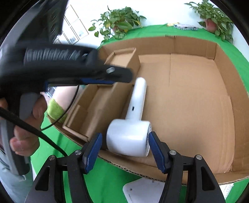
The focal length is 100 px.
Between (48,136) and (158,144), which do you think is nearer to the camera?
(158,144)

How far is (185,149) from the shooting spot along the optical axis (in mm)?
120

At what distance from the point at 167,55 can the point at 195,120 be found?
242 millimetres

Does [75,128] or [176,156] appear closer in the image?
[176,156]

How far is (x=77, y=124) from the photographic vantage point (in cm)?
17.1

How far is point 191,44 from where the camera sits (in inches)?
8.00

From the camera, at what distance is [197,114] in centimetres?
14.1

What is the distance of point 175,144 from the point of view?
132mm

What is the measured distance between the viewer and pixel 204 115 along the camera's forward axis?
0.132 meters

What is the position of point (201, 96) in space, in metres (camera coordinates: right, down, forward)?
(0.163, -0.025, 0.157)

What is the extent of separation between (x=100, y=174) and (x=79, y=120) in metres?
0.116

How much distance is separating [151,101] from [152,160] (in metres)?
0.117

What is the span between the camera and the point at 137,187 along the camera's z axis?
12.0 cm

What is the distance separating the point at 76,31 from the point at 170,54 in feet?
5.551

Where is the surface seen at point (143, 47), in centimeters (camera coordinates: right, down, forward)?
(6.5, -21.6, 29.0)

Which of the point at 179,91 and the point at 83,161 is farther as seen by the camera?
the point at 179,91

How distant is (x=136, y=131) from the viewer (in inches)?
4.86
